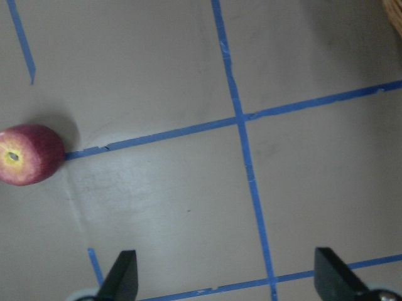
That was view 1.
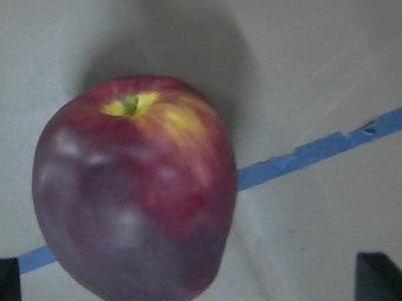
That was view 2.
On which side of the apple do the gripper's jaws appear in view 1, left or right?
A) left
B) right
B

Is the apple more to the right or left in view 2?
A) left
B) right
A

